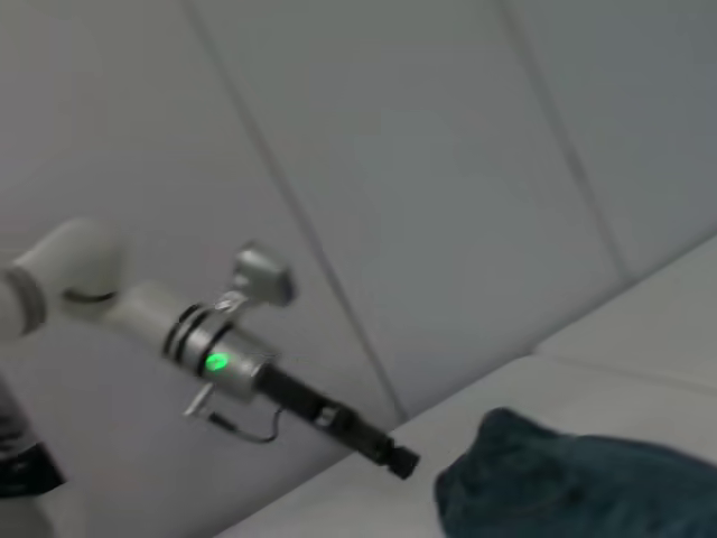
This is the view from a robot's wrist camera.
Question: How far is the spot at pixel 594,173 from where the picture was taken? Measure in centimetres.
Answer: Roughly 96.9 cm.

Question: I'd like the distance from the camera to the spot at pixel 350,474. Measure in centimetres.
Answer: Roughly 82.7 cm.

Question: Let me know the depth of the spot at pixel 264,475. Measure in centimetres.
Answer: Roughly 88.4 cm.

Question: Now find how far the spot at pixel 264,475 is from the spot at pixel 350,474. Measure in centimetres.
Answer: Roughly 12.7 cm.

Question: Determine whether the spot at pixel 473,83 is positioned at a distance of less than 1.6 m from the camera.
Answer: Yes.

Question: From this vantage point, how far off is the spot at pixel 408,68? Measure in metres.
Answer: Roughly 0.894 m.

